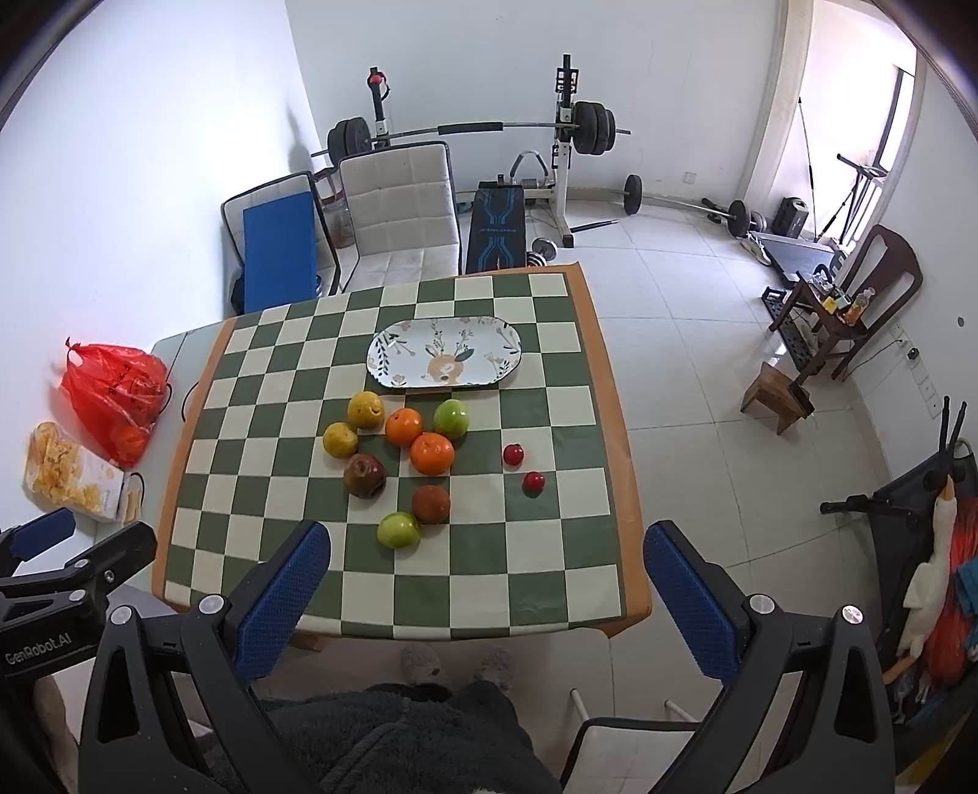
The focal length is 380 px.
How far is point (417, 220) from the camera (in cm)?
121.4
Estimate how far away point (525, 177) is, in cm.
202.2
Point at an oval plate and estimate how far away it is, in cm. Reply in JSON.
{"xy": [433, 351], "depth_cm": 66.1}
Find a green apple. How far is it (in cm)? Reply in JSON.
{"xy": [450, 415], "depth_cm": 55.2}
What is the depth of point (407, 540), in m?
0.472
